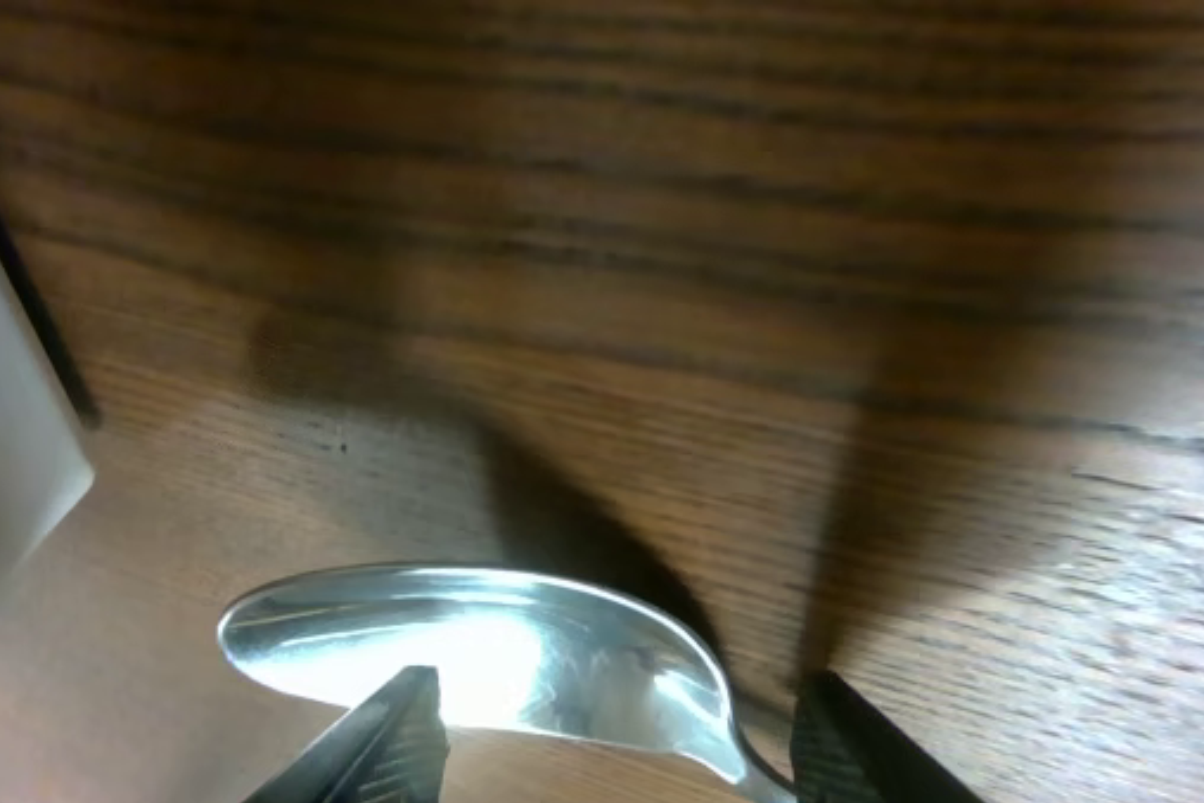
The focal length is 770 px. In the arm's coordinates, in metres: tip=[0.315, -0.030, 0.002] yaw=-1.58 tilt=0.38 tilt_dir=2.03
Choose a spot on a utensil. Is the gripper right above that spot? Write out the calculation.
Utensil: pixel (565, 662)
Going straight down, the gripper lands at: (622, 672)
Error right in the picture ≈ -0.008 m
Error up in the picture ≈ 0.000 m
Picture right, in the arm's axes = (cos(yaw), sin(yaw)) = (cos(-1.58), sin(-1.58)) = (-0.009, -1.000)
Picture up, in the arm's axes = (-sin(yaw), cos(yaw)) = (1.000, -0.009)
Move = error right × picture right + error up × picture up = -0.008 × (-0.009, -1.000) + 0.000 × (1.000, -0.009) = (0.000, 0.008) m
Target = tip + move = (0.315, -0.030) + (0.000, 0.008) = (0.315, -0.022) m
Length of the move = √(0.000² + 0.008²) = 0.008 m
Lined up (within 0.02 m)? 0.008 < 0.02, so yes
